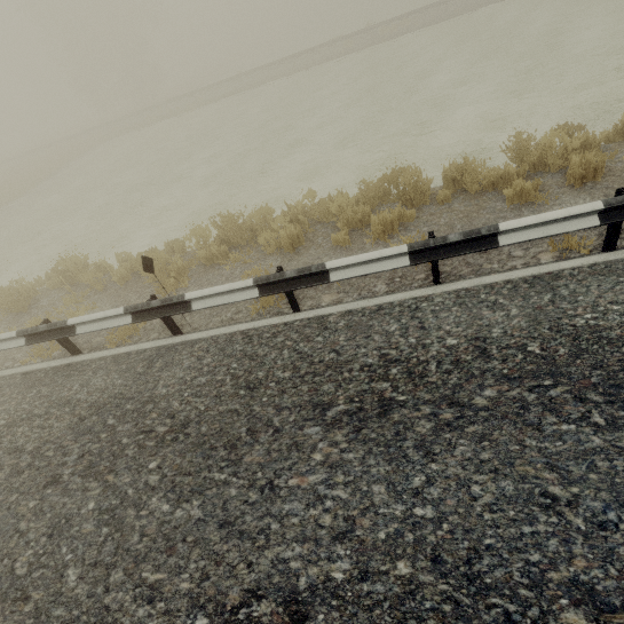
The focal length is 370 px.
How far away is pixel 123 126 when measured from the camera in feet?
110

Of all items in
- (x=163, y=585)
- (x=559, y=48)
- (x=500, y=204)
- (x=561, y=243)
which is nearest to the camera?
(x=163, y=585)

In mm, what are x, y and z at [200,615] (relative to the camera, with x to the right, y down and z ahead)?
(-812, 2224, 2651)

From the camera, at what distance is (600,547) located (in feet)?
7.46

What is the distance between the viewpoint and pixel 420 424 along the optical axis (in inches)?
130

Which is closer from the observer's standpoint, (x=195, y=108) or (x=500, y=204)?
(x=500, y=204)

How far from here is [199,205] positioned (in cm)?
1268

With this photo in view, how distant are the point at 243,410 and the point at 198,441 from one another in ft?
1.82

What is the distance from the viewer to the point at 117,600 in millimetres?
2905

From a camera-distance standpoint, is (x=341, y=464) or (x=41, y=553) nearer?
(x=341, y=464)

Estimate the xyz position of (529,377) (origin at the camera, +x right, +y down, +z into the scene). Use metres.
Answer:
(2.00, 0.60, 3.33)

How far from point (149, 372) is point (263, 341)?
171 centimetres

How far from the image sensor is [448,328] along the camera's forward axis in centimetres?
412

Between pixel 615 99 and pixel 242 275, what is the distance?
10.2 metres

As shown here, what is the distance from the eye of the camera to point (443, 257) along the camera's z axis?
4304 mm

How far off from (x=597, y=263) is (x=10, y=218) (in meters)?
25.2

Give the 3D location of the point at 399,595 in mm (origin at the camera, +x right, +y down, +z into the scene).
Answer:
(579, 1886, 2393)

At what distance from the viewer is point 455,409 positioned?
3304 millimetres

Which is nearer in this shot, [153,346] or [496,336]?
[496,336]

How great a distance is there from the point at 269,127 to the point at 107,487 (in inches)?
741

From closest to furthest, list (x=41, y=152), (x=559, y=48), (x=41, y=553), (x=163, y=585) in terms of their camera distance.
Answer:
(x=163, y=585) → (x=41, y=553) → (x=559, y=48) → (x=41, y=152)

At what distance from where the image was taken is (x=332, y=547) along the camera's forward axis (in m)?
2.73

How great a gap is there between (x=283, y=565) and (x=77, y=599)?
181 centimetres
